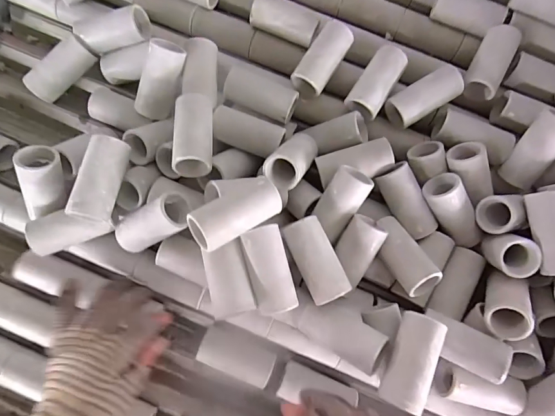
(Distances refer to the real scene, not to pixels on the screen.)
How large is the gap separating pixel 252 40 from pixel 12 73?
0.336m

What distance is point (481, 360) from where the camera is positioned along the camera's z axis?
360 mm

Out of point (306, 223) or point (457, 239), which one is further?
point (457, 239)

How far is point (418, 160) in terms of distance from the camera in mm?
420

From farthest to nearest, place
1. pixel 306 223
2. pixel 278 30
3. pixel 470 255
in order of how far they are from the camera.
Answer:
pixel 278 30, pixel 470 255, pixel 306 223

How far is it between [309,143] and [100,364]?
30.4 centimetres

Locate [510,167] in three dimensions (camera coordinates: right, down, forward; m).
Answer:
(0.263, -0.046, 0.420)

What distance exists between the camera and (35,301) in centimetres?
41.3

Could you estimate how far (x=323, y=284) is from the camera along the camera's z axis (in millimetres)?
359

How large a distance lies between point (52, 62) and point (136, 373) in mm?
371

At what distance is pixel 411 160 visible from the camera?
426 mm

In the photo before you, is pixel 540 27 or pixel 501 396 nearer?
pixel 501 396

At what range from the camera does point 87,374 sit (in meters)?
0.337

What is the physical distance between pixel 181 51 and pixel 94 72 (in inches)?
5.53

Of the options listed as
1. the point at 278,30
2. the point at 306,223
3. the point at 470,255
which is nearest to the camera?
the point at 306,223

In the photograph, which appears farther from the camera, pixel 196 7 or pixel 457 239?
pixel 196 7

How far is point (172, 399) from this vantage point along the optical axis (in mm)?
419

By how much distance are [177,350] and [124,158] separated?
0.727 feet

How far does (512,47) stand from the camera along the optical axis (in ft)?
1.430

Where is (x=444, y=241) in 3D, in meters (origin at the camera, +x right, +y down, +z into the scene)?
(0.186, 0.038, 0.415)

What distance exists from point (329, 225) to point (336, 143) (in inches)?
4.11

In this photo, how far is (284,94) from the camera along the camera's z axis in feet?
1.403

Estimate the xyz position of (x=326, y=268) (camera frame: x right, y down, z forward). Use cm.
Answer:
(4.7, 5.8, 36.1)
